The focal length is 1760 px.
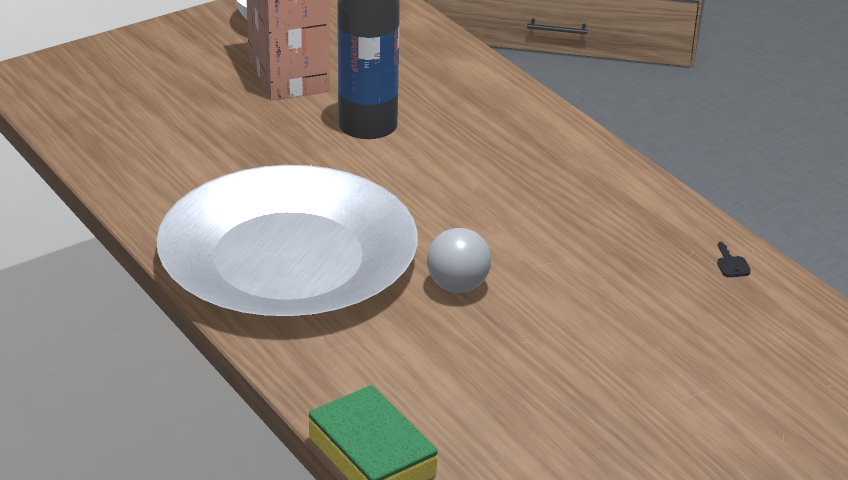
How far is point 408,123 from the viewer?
1.780 m

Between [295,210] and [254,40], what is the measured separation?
27.3 cm

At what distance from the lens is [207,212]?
1.619 m

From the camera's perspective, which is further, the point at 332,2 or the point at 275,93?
the point at 332,2

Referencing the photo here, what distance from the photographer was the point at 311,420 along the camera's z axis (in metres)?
1.379

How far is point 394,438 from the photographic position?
53.28 inches

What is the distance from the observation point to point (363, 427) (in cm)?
136.3

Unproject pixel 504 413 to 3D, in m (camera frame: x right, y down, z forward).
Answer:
(0.065, 0.140, 1.422)

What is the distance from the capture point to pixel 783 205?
3.363 m

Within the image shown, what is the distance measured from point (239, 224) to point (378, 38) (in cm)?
23.0

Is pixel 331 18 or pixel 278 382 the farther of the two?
pixel 331 18

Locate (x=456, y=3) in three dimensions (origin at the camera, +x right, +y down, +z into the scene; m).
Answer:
(0.070, -0.508, 3.779)

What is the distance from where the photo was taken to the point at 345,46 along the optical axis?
1703 millimetres

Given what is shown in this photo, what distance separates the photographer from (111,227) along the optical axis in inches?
63.79

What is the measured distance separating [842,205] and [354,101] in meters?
1.854

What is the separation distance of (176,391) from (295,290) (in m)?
0.892

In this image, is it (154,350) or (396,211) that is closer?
(396,211)
